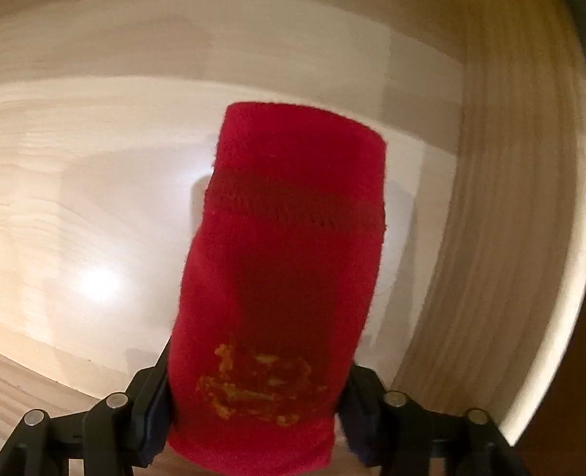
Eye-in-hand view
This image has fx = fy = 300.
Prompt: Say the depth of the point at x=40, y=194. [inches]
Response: 4.2in

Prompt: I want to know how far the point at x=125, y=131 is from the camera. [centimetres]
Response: 11.0cm

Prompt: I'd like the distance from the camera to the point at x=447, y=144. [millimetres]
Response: 131mm

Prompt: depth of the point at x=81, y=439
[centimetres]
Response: 5.0cm

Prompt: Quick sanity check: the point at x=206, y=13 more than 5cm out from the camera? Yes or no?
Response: Yes

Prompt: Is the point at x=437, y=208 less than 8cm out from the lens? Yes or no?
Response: No

